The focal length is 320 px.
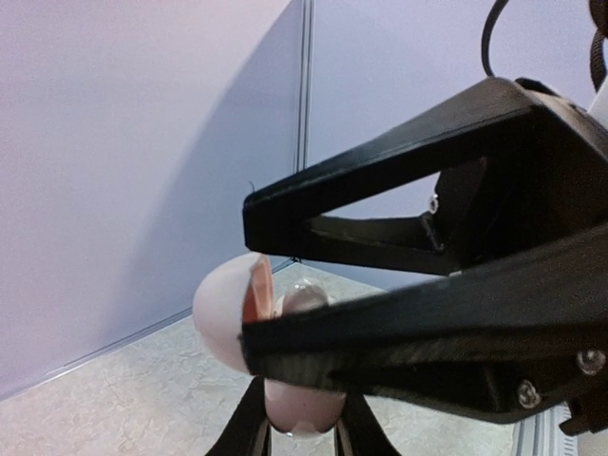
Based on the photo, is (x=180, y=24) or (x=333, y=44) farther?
(x=333, y=44)

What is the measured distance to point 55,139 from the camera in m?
0.426

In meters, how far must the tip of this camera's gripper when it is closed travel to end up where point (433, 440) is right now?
0.453

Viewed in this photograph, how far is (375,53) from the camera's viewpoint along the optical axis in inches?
31.70

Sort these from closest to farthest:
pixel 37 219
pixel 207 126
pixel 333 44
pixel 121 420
pixel 121 420
pixel 37 219
pixel 207 126
pixel 333 44

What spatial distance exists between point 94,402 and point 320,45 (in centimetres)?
106.0

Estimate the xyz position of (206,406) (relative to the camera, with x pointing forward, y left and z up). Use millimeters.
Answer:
(452, 153, -295)

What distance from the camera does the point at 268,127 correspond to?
87.5 cm

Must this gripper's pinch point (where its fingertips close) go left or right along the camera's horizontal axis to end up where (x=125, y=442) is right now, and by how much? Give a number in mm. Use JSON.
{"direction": "left", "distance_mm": 257}

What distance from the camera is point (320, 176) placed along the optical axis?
65 mm

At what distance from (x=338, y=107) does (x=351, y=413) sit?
93.2 centimetres

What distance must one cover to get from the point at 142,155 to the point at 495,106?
64.1 cm

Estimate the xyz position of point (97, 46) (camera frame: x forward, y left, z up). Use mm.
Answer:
(440, 364, 317)

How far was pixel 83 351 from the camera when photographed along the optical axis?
0.523 metres

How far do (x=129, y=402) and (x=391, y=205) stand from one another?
723mm

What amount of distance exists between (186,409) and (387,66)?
91.3 centimetres

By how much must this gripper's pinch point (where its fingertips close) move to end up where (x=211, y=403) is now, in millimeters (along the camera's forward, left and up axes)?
(368, 147, -241)

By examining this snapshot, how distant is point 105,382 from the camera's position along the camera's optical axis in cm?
45.9

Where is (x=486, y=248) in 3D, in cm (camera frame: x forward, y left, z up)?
(9.1, -5.9, -0.8)

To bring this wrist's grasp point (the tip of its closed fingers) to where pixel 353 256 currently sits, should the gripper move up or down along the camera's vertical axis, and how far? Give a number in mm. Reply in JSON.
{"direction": "up", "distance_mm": 44}

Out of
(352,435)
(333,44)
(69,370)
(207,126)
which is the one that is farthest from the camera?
(333,44)

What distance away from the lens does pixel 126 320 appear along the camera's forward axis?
60.7cm

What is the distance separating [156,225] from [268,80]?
49.2cm

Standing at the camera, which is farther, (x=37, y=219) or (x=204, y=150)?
(x=204, y=150)

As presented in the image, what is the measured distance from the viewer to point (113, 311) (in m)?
0.579

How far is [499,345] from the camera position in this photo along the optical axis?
0.037 m

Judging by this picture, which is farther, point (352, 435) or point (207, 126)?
point (207, 126)
